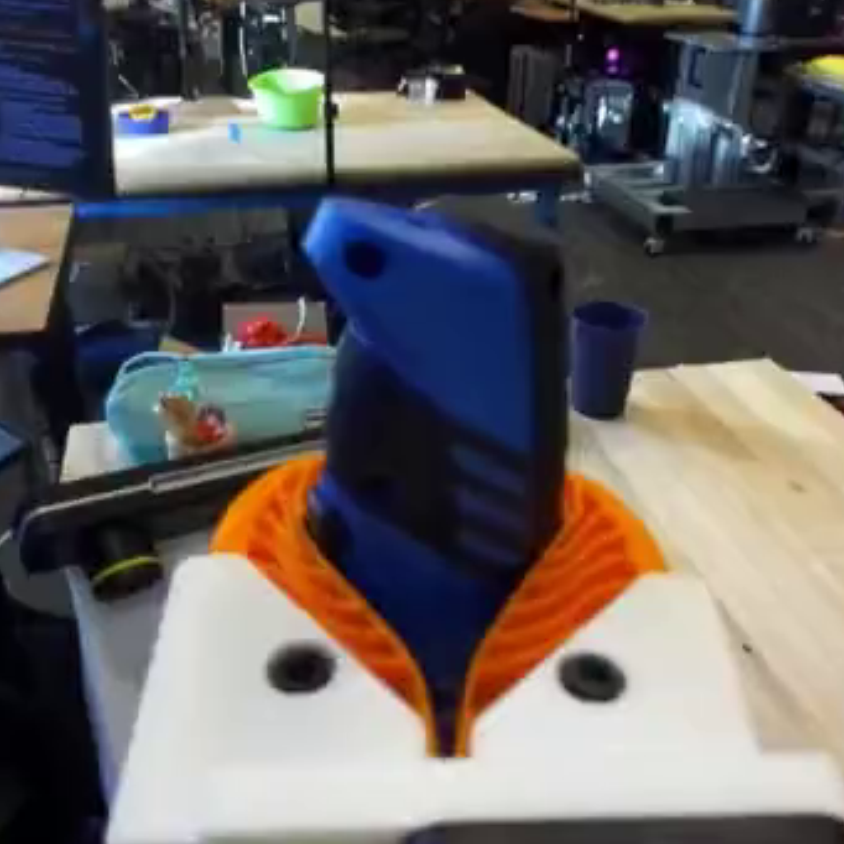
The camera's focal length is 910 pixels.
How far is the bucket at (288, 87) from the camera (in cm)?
262.1
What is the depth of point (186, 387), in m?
0.80
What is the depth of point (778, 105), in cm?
473.0
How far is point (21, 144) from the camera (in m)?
1.36
